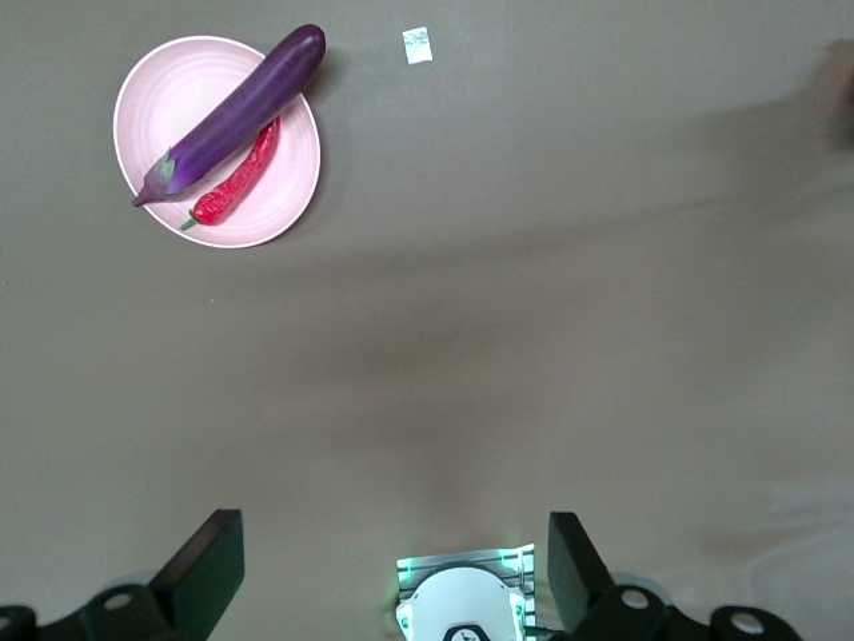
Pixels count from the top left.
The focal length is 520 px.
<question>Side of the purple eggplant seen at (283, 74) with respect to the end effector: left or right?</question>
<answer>left</answer>
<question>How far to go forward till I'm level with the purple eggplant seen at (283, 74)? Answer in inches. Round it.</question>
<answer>12</answer>
